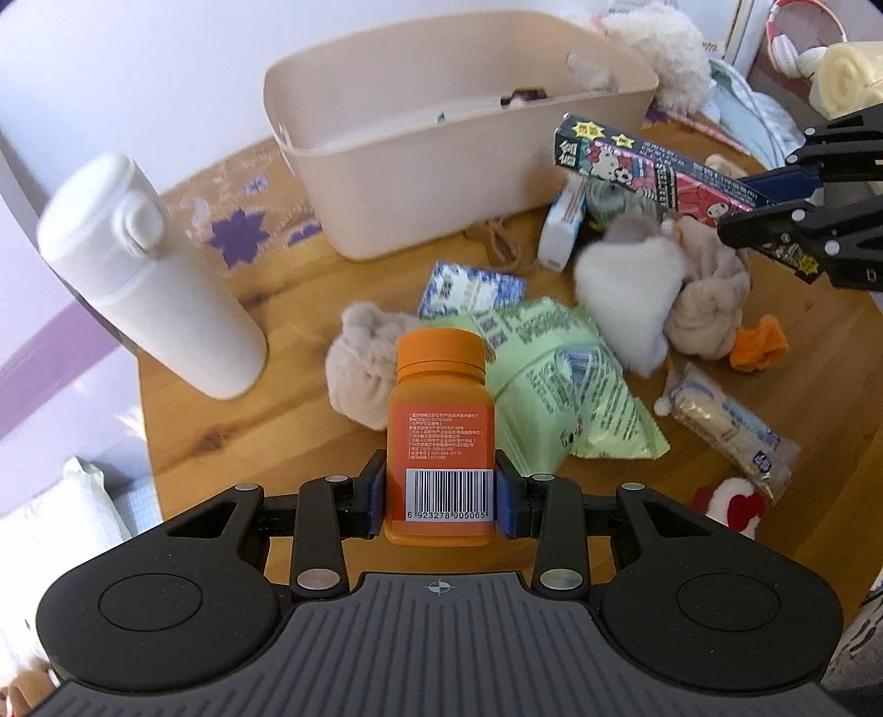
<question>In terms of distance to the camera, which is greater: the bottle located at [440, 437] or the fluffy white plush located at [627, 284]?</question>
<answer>The fluffy white plush</answer>
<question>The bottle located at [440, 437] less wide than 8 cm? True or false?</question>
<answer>True</answer>
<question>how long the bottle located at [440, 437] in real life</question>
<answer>7.0 cm</answer>
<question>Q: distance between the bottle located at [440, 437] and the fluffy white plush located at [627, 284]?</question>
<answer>14.4 cm</answer>
